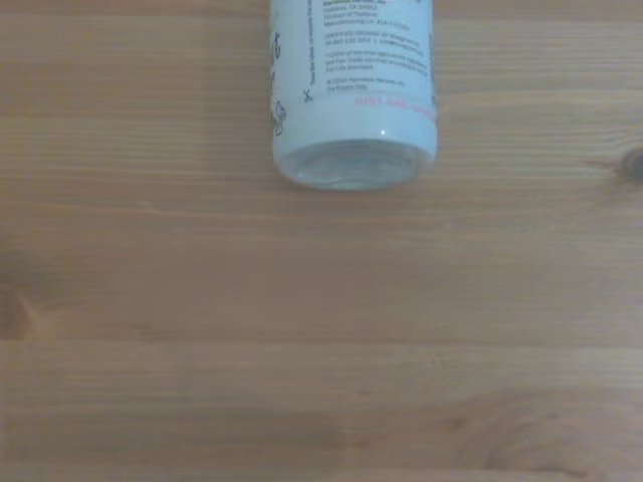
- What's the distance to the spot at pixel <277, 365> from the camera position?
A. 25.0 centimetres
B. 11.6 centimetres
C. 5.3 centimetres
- A.
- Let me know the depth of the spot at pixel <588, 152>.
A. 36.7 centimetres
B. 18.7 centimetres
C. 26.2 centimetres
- C.
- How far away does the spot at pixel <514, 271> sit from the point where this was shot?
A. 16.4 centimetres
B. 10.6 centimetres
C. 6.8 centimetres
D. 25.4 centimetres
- D.
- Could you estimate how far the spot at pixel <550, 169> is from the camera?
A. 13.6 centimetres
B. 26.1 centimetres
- B.
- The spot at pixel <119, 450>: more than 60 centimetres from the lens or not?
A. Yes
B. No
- B.
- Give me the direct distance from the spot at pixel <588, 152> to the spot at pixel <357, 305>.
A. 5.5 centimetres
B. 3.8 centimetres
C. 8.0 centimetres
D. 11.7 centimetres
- D.
